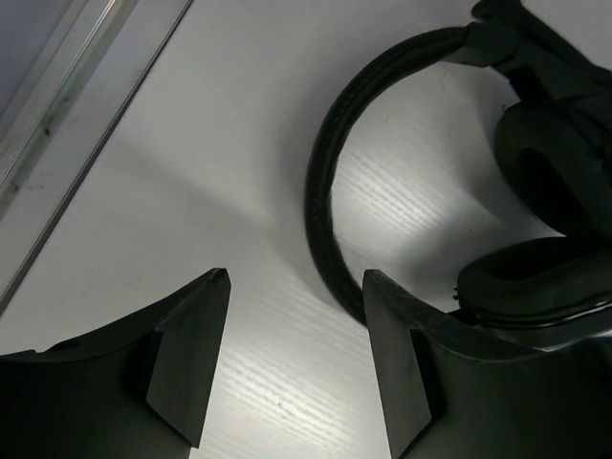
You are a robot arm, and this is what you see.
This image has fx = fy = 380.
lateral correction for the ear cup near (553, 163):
Right
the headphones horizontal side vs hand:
Right
